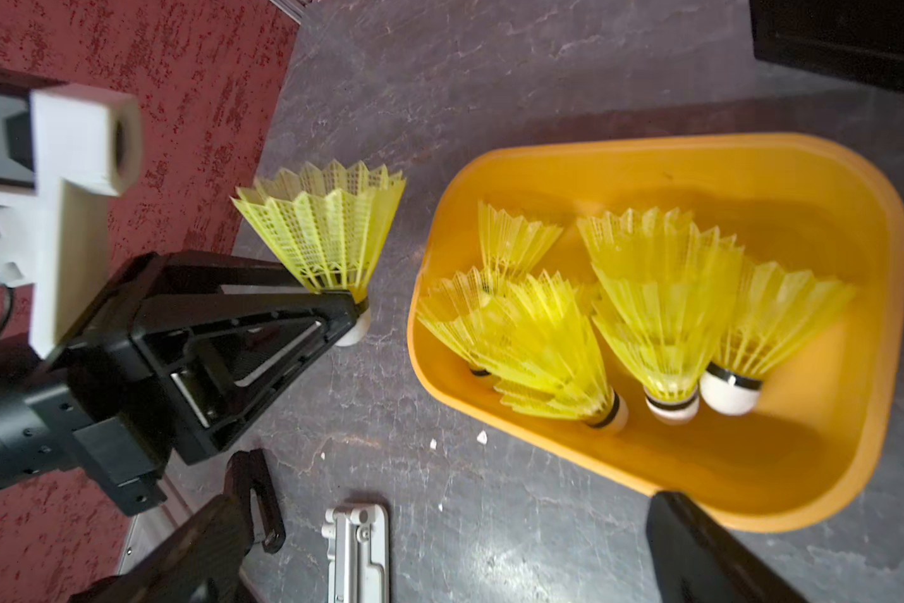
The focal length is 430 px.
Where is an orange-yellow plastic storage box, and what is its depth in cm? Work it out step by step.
Position in the image: (777, 467)
Opposite edges: (630, 486), (685, 138)
Size in pixels = √((685 − 630)² + (486 − 138)²) = 352 px
Physical size ≈ 16.4 cm
Depth = focal length × physical size / size in pixels = 430 × 16.4 / 352 = 20.0 cm
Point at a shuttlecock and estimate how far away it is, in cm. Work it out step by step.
Position in the image: (318, 214)
Opposite edges: (289, 270), (404, 186)
Size in pixels = √((404 − 289)² + (270 − 186)²) = 142 px
Physical size ≈ 6.0 cm
Depth = focal length × physical size / size in pixels = 430 × 6.0 / 142 = 18.2 cm
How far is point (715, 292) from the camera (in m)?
0.19
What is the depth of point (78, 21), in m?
0.54
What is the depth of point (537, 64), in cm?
37.5
